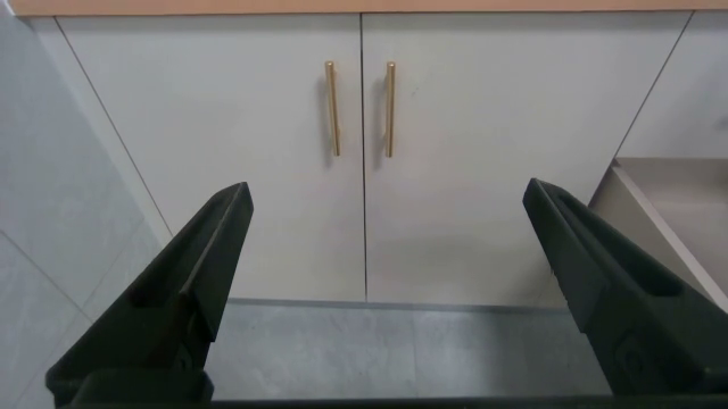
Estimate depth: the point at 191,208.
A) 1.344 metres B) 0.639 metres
B) 0.639 metres
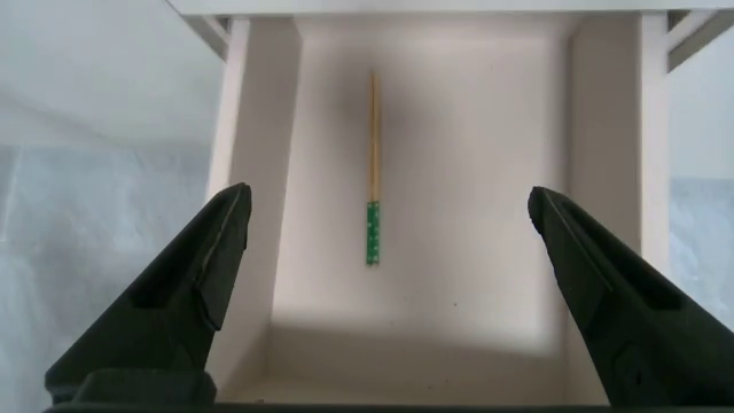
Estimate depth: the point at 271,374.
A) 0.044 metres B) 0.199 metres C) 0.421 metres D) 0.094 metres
C) 0.421 metres
